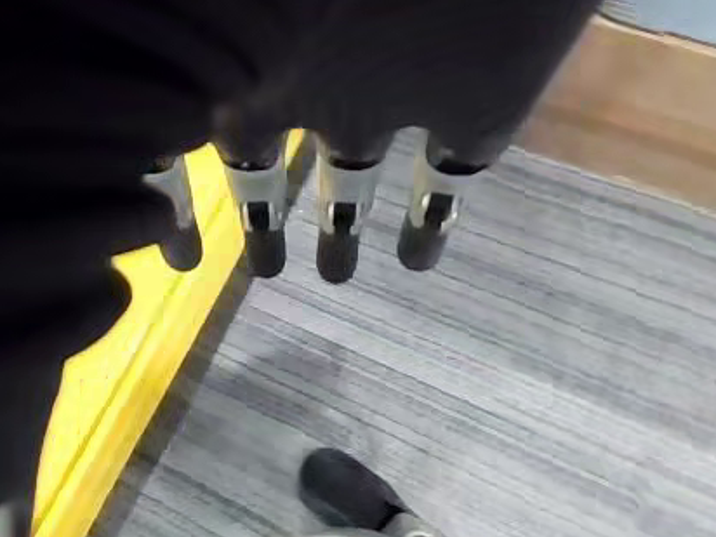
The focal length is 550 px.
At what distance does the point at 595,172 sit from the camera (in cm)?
71.1

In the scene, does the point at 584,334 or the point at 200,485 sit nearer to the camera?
the point at 200,485

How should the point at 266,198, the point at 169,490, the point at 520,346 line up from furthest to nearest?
the point at 520,346
the point at 169,490
the point at 266,198

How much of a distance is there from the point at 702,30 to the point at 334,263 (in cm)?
50.1

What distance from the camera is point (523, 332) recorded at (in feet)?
2.07

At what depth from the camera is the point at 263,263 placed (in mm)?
180

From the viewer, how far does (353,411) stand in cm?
59.8

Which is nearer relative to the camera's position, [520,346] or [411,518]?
[411,518]

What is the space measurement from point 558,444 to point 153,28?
620 millimetres

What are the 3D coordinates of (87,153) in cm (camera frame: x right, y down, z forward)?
(-2.9, -1.2, 5.7)

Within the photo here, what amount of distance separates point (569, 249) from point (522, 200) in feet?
0.25

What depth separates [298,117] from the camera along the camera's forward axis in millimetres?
95

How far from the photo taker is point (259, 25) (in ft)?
0.21

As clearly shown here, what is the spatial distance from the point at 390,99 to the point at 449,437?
55.0cm

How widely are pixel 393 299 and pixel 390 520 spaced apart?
23.7 cm

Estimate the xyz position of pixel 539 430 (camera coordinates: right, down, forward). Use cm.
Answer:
(18.8, 17.1, 59.7)

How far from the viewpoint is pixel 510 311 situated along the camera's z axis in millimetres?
638

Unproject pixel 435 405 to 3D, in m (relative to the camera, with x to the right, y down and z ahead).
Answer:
(0.083, 0.150, 0.602)

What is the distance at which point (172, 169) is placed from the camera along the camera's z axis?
5.14 inches

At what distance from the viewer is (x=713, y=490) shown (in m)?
0.58

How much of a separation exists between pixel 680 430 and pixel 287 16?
2.171 ft

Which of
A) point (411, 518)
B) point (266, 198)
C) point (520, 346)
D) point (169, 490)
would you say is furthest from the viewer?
point (520, 346)

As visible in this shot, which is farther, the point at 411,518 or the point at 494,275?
the point at 494,275
